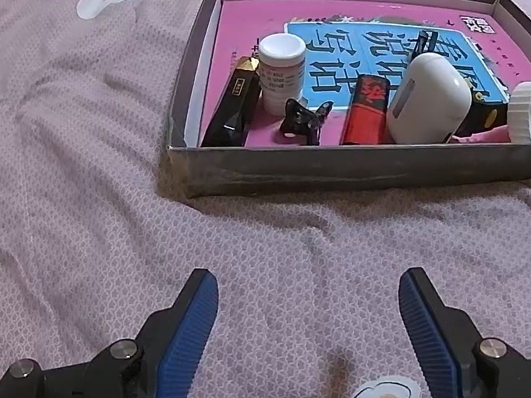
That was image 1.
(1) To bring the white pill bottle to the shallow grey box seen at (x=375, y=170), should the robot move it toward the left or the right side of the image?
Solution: right
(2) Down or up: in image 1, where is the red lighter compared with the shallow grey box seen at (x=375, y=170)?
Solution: up
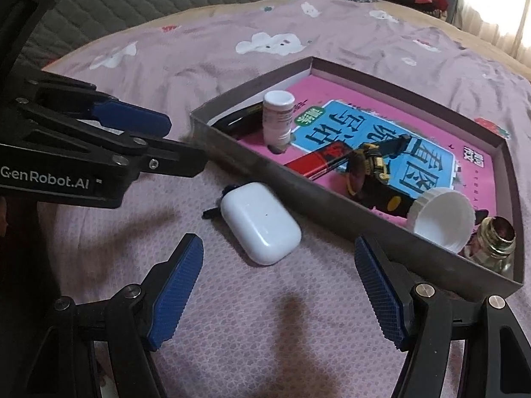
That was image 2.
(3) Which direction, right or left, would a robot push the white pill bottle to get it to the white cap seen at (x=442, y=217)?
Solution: right
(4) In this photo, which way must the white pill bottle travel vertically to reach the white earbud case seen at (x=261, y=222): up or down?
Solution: down
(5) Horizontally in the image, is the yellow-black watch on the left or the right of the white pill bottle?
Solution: right
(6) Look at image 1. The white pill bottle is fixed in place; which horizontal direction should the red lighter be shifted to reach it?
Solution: left
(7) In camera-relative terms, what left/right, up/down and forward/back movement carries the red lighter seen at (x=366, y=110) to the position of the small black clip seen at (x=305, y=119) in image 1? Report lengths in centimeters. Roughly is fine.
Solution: left 4; down 1; back 1
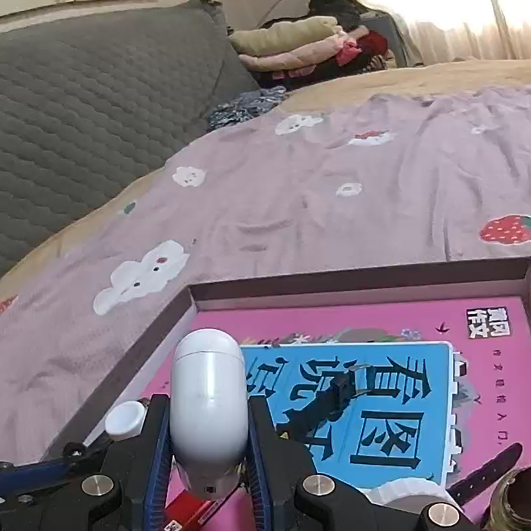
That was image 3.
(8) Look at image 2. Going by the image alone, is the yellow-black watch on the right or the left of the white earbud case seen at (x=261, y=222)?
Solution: right
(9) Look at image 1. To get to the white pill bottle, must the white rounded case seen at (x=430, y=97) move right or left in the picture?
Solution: left
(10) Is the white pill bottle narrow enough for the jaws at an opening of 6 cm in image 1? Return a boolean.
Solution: true
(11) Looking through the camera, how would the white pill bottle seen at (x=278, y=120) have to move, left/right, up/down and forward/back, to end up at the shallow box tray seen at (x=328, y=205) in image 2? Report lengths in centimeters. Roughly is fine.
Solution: right 3; down 7; back 5
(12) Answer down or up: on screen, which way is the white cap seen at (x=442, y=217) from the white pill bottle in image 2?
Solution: down
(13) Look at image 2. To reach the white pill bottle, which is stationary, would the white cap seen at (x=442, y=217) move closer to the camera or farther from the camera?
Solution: farther
